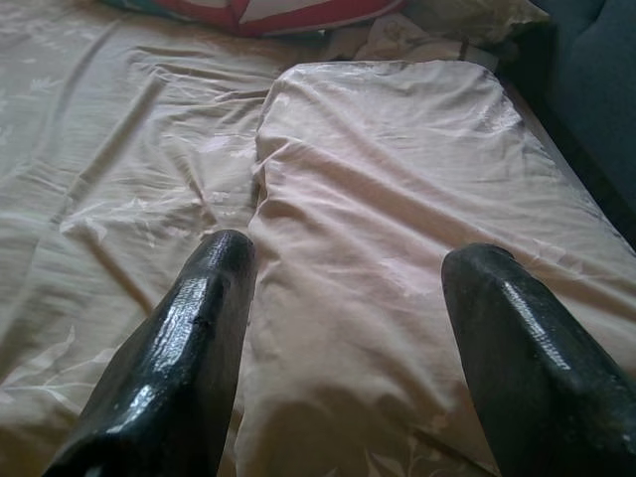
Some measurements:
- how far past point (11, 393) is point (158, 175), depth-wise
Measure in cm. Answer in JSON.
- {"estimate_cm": 22.6}
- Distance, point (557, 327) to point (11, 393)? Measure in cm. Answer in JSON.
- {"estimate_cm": 43.8}
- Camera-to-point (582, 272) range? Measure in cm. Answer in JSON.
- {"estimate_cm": 33.9}
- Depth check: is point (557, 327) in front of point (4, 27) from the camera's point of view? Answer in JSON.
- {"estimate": true}
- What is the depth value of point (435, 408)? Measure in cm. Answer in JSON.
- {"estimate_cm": 28.0}
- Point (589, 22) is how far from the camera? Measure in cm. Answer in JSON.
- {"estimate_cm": 70.3}
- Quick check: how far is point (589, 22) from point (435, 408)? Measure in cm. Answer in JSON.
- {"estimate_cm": 76.9}
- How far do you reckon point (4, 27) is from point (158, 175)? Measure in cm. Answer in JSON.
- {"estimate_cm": 64.0}
